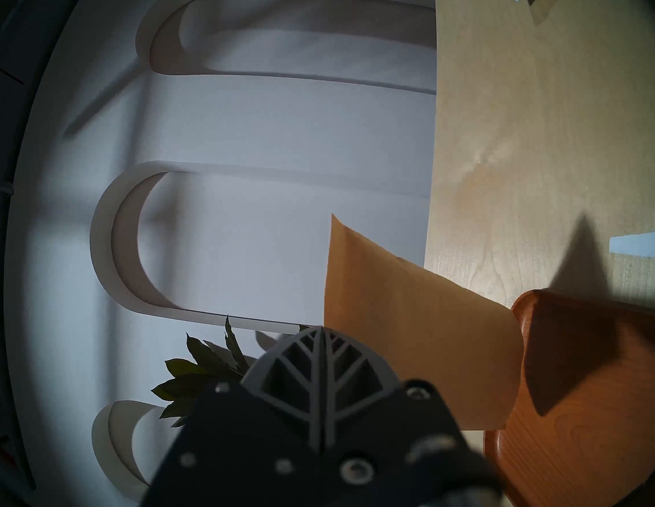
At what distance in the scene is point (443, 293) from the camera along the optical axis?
16.3cm

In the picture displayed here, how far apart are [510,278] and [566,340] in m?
0.090

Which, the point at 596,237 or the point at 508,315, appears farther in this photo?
the point at 508,315

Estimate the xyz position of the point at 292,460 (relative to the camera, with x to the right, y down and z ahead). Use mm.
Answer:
(-8, 44, 54)

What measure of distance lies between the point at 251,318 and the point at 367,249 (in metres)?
1.502

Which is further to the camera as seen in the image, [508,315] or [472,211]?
[472,211]

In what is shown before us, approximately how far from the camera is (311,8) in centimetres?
158.3

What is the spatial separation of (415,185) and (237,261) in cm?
104.0

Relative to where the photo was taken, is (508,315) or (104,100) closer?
(508,315)

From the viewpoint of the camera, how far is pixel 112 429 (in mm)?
1452

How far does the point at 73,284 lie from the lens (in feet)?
4.309

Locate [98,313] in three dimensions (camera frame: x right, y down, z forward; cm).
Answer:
(-121.2, 31.7, 131.3)

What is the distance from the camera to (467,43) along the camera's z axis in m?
0.360

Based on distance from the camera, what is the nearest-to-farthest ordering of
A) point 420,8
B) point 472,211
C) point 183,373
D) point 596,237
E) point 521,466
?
point 596,237, point 521,466, point 472,211, point 183,373, point 420,8

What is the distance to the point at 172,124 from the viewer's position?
135.8cm

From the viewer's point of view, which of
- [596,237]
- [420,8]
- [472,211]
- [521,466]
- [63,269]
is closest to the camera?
[596,237]

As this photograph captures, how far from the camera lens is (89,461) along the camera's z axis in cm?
127.3

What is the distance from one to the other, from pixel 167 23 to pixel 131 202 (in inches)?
49.83

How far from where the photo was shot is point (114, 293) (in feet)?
4.481

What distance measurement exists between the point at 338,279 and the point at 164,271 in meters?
1.681

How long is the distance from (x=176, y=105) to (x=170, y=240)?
738 millimetres

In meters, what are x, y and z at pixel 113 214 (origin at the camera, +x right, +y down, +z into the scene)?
(-1.239, -0.225, 1.476)

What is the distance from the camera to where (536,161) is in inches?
8.93
